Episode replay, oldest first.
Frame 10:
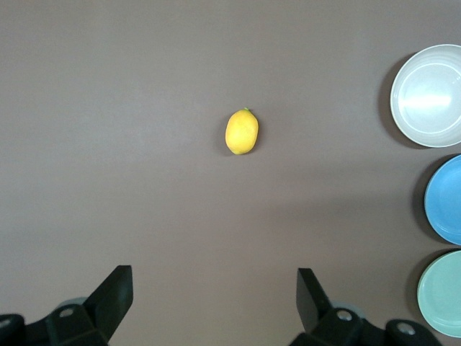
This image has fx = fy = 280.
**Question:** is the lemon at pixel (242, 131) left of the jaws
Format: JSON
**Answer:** {"answer": false}

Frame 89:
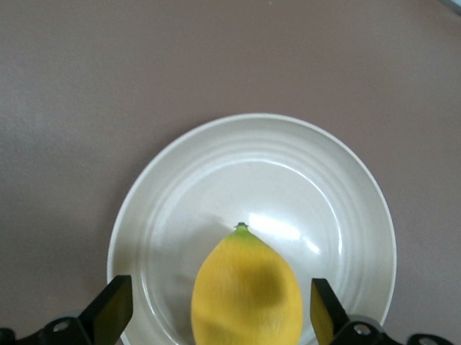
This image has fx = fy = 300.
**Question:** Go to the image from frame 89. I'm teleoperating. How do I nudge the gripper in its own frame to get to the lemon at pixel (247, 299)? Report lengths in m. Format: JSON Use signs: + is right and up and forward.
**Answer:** {"right_m": 0.014, "up_m": 0.000, "forward_m": -0.008}

